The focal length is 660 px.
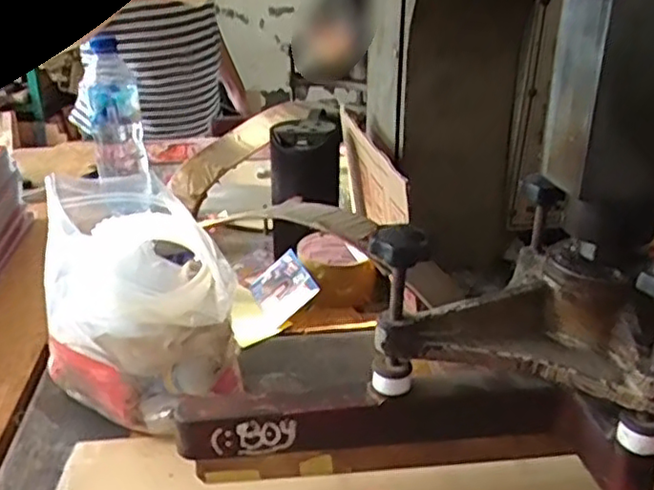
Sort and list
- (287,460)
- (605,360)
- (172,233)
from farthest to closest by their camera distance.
1. (172,233)
2. (287,460)
3. (605,360)

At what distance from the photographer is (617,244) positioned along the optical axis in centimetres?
37.0

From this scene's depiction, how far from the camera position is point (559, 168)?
358mm

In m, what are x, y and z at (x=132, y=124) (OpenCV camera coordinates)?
(-0.254, -0.157, 0.860)

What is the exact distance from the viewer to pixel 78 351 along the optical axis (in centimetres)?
45.1

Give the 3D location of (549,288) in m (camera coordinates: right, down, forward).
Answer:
(0.127, 0.025, 0.376)

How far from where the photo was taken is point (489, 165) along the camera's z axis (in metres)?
0.638

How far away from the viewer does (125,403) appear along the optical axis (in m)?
0.452

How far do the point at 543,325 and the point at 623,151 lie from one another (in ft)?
0.568

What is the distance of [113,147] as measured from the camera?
82.9 centimetres

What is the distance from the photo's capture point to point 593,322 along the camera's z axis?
1.197ft

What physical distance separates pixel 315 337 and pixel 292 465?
0.198m

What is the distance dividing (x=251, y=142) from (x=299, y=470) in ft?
1.592

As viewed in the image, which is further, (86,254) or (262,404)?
(86,254)

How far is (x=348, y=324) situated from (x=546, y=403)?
251 mm

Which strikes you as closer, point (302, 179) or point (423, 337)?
point (423, 337)

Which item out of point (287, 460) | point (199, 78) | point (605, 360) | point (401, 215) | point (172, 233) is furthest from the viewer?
point (199, 78)

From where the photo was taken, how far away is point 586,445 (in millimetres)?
382

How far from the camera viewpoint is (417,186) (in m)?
0.701

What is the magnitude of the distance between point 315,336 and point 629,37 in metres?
0.361

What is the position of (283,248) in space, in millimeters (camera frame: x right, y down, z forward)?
(-47, 4, 711)

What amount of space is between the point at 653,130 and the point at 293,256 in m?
0.369
